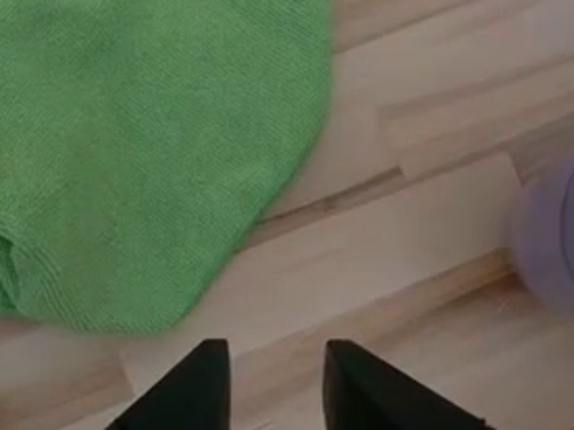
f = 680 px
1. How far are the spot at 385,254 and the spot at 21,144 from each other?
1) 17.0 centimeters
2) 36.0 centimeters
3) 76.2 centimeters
1
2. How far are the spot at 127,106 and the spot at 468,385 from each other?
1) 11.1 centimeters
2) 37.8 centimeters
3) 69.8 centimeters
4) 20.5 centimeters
4
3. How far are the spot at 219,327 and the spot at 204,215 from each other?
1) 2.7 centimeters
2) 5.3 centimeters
2
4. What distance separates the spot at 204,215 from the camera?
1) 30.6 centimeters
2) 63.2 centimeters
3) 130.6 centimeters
1
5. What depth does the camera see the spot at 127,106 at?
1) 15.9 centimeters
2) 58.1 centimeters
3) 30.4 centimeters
3
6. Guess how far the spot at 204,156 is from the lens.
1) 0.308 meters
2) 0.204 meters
1
